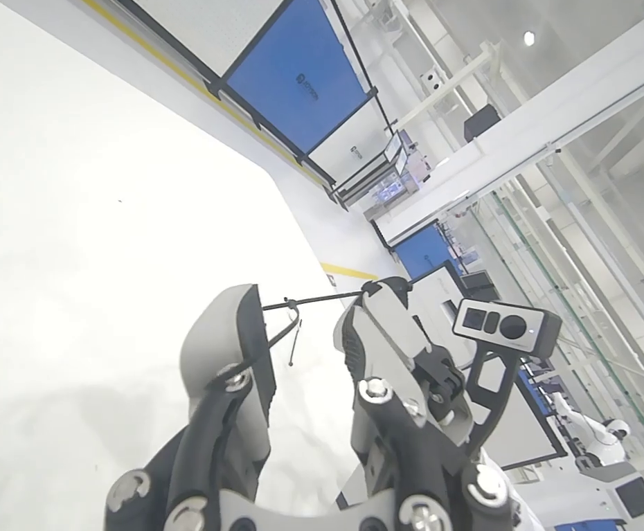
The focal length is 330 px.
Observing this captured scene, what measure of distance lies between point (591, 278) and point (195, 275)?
199.87 inches

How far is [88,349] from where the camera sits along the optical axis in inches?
8.03

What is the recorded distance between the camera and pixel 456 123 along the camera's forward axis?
4110 mm

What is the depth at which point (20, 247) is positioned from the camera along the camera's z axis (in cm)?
20.5

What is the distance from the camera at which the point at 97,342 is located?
21.2cm

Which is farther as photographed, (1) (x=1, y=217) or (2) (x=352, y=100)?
(2) (x=352, y=100)

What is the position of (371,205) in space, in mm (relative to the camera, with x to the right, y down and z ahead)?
(612, -723, 4160)

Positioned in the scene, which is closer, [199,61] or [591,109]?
[199,61]

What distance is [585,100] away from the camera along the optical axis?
242.2 cm

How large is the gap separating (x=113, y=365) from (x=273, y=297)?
0.26 m

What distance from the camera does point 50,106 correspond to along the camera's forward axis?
30.1 cm

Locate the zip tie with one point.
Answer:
(318, 296)

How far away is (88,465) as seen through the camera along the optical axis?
0.16 m

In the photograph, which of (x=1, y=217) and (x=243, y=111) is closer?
(x=1, y=217)

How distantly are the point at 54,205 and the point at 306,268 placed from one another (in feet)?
1.37

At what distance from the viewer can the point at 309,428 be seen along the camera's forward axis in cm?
35.9

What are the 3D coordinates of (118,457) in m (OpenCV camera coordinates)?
(-0.128, 0.120, 0.177)

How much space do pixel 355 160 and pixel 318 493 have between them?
152.11 inches
